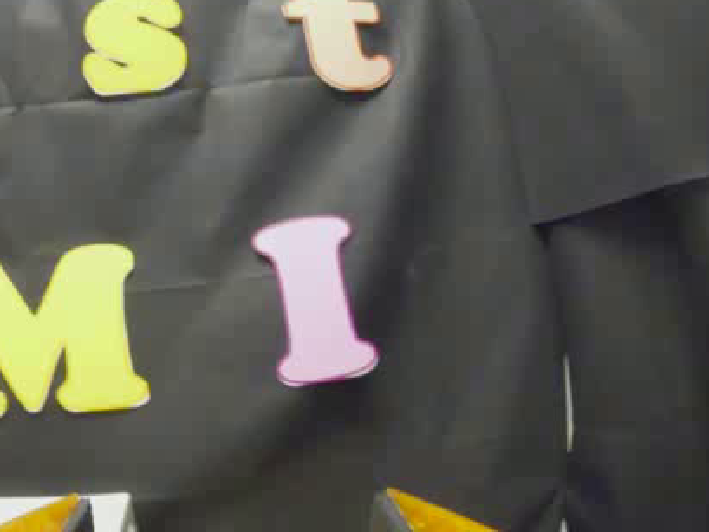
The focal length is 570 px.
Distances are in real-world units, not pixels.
distance from point (522, 314) to point (144, 475) is roughly 73.1 centimetres
The camera is separated from point (522, 314) by 99.3 centimetres.
The camera sees point (432, 276) at a depth of 100.4 centimetres.
In camera coordinates, point (422, 363) has a depth of 98.9 centimetres.
